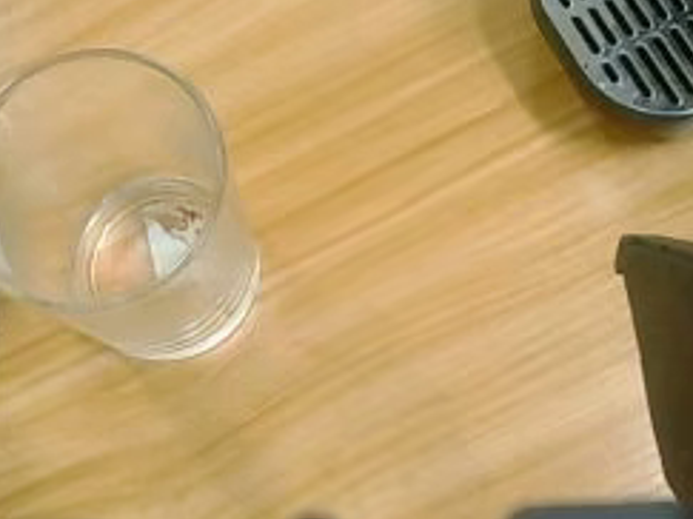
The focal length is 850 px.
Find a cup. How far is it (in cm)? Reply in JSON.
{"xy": [92, 192], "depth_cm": 29.9}
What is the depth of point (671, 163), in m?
0.28
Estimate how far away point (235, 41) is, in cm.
31.1
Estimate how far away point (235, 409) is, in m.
0.28
